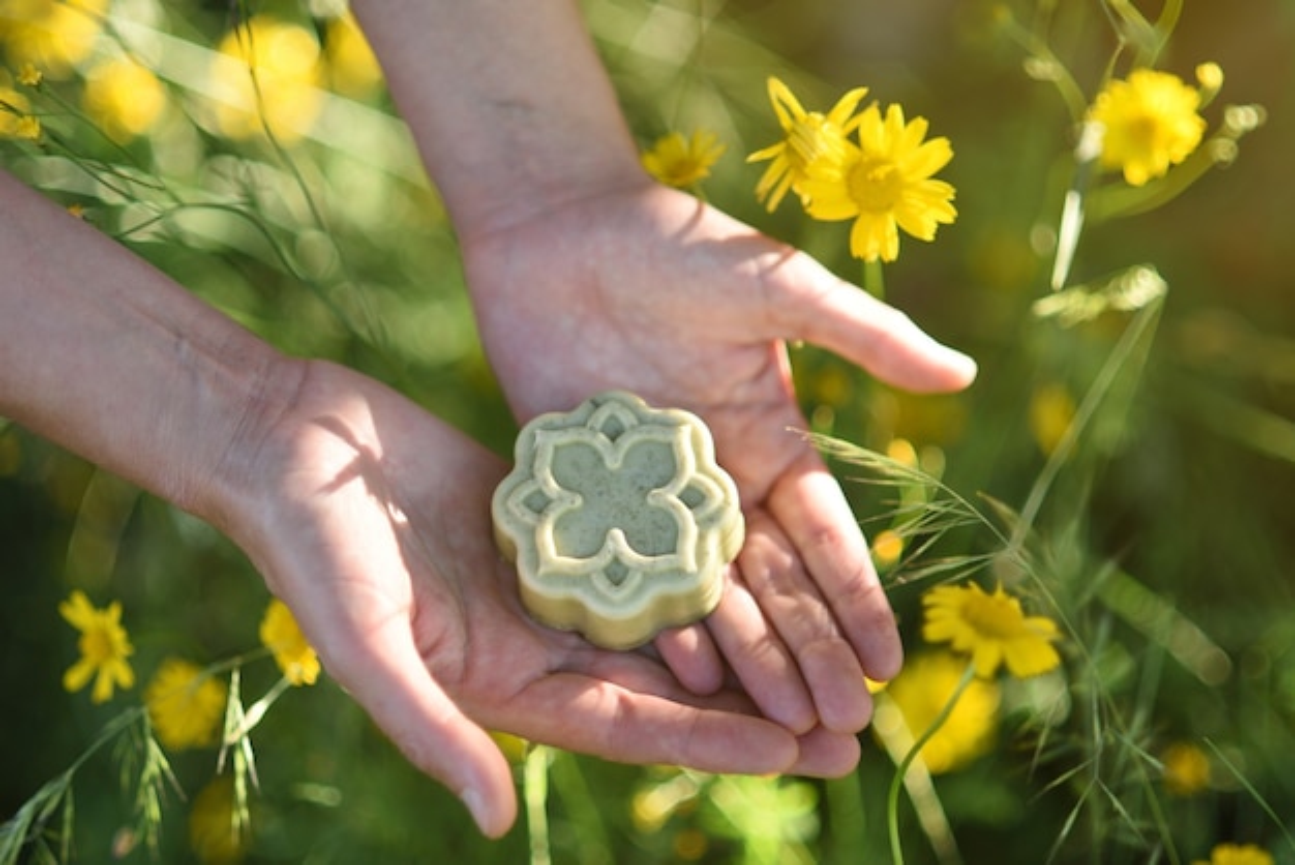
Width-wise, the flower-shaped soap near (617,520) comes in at 6.4 centimeters.
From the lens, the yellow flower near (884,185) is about 53.7 centimeters away.
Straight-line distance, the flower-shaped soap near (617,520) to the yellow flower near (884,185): 11.8 centimeters.
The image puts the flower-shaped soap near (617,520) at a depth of 55.5 centimeters.
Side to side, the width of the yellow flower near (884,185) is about 4.1 centimeters.
